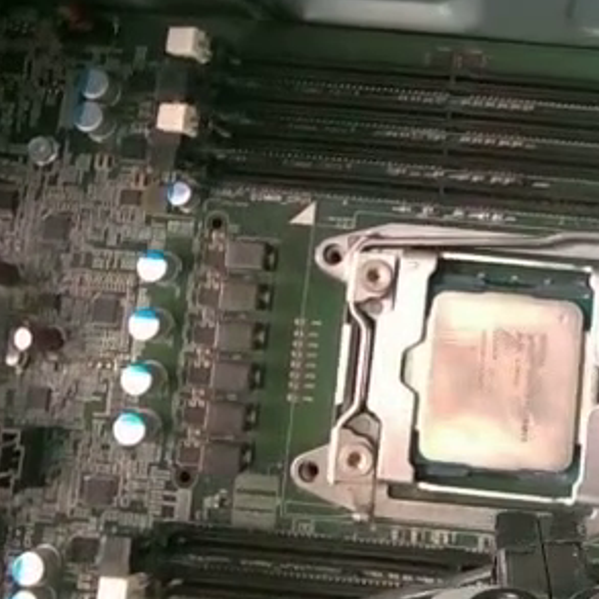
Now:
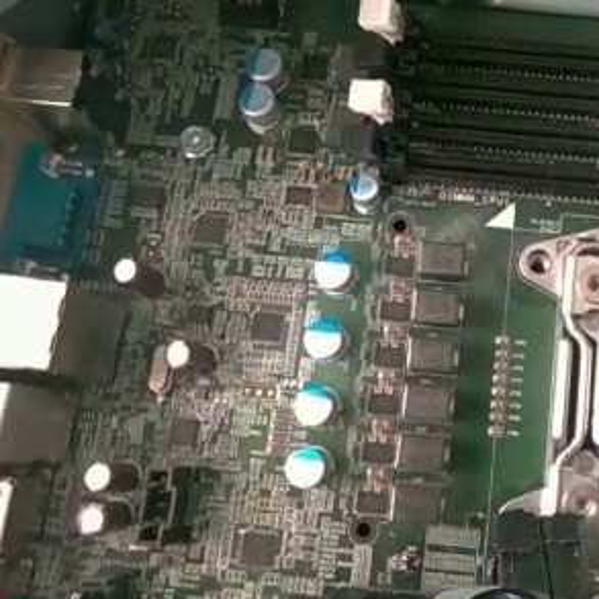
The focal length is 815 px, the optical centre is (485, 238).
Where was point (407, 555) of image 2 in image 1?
[219, 496]
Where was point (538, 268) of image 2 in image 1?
[333, 260]
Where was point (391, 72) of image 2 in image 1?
[198, 93]
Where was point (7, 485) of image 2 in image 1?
out of view
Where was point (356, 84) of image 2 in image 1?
[163, 107]
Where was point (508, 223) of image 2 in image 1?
[309, 220]
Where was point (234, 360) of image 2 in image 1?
[78, 338]
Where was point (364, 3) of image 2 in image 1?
[171, 33]
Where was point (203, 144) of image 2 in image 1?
[48, 152]
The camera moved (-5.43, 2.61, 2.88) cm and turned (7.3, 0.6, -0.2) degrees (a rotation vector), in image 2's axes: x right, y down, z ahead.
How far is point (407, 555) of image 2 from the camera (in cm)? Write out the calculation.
Match in image 1: (219, 496)
Lens distortion: small
Corrected for the turn = (219, 496) rotated by (-7.3, -0.6, 0.2) degrees = (195, 616)
Disparity in x = 195 − 407 = -212 px
Pixels from centre = 195 − 485 = -290 px
Depth = (focal length × move right − pixels from centre × move ahead) / disparity = (815 × (-5.43) − (-290) × 2.88) / (-212) = (-4425.45 − (-835.2)) / (-212) = -3590.25 / (-212) = 16.9 cm
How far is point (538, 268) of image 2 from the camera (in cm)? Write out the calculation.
Match in image 1: (333, 260)
Lens distortion: small
Corrected for the turn = (333, 260) rotated by (-7.3, -0.6, 0.2) degrees = (322, 364)
Disparity in x = 322 − 538 = -216 px
Pixels from centre = 322 − 485 = -163 px
Depth = (focal length × move right − pixels from centre × move ahead) / disparity = (815 × (-5.43) − (-163) × 2.88) / (-216) = (-4425.45 − (-469.44)) / (-216) = -3956.01 / (-216) = 18.3 cm
